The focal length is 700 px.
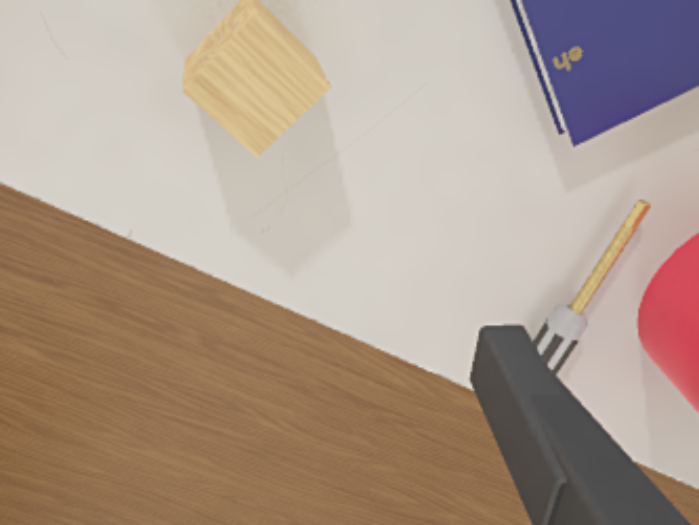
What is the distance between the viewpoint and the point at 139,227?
9.77 inches

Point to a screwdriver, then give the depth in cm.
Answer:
(572, 316), 29.4 cm

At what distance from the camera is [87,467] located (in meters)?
1.373

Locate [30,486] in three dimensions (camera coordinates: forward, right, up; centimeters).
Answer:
(137.4, -64.4, -45.3)

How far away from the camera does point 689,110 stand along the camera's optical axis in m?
0.266

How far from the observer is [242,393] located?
1341 mm

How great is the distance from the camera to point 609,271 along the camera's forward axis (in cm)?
29.9

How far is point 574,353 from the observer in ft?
1.051

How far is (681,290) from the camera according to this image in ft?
0.955

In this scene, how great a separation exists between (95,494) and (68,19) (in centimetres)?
140.2

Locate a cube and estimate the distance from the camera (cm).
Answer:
[252, 76], 19.6 cm

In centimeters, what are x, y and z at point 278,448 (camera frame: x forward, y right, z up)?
(143.5, -14.8, -36.9)

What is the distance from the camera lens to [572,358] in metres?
0.321
